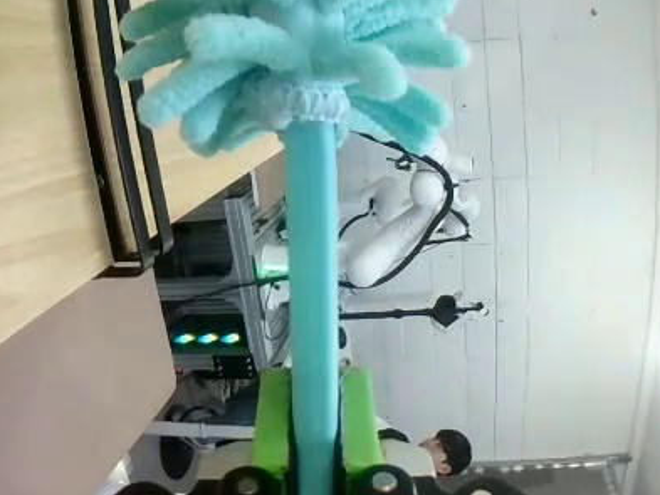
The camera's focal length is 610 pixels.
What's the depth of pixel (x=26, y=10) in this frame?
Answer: 19.2 cm
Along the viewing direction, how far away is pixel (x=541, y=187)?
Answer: 315.1 cm
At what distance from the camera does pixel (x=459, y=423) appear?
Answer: 378.3 cm
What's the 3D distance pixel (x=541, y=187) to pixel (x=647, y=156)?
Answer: 61.8 cm
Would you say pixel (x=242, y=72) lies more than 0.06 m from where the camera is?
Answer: yes
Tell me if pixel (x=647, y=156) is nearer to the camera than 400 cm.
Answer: yes
